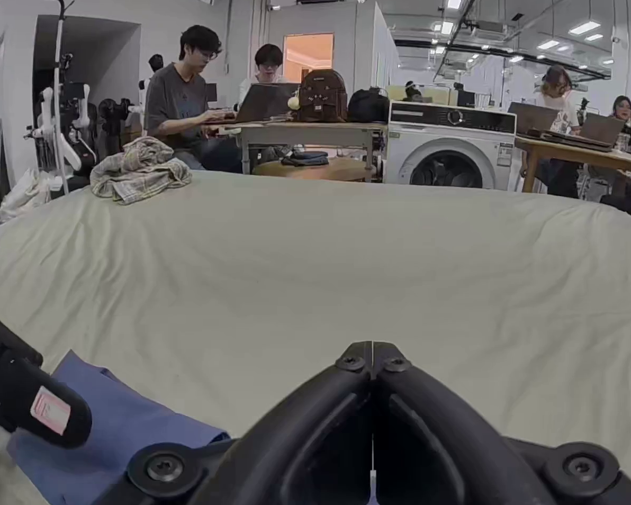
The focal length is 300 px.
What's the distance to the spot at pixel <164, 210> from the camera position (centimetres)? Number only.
69.7
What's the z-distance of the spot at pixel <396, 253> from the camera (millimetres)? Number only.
494
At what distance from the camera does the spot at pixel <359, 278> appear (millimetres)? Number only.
429
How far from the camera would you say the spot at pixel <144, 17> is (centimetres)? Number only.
336.4
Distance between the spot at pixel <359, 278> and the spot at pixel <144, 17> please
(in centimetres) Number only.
554.2
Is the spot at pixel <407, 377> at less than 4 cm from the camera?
no
